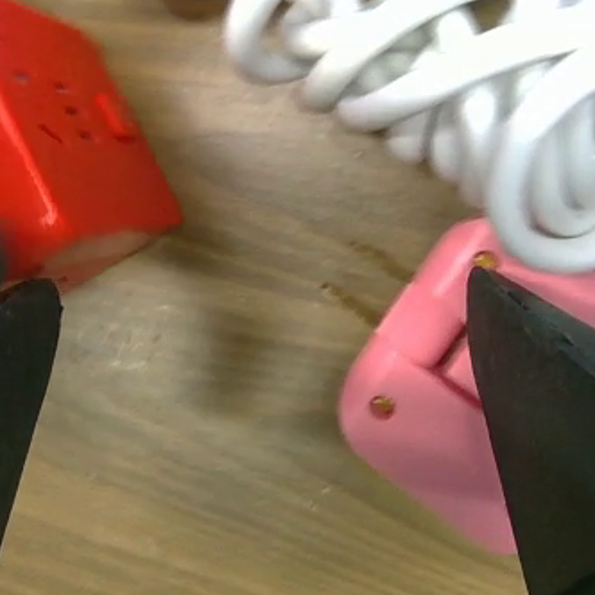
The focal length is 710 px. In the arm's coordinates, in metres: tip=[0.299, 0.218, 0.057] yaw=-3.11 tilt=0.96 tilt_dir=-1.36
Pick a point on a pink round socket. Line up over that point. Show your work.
Pink round socket: at (411, 418)
Going straight down, the gripper lands at: (294, 284)
Gap right in the picture: about 0.030 m
Gap up in the picture: about -0.029 m
Picture right, in the arm's axes = (cos(yaw), sin(yaw)) = (cos(-3.11), sin(-3.11)) = (-1.000, -0.032)
Picture up, in the arm's axes = (-sin(yaw), cos(yaw)) = (0.032, -1.000)
Move = gap right * picture right + gap up * picture up = 0.030 * (-1.000, -0.032) + (-0.029) * (0.032, -1.000) = (-0.031, 0.028) m
New position = tip + move = (0.299, 0.218) + (-0.031, 0.028) = (0.268, 0.246) m
Length of the move = sqrt((-0.031)^2 + 0.028^2) = 0.042 m
Lined up before moving (within 0.02 m)? 0.042 >= 0.02, so no
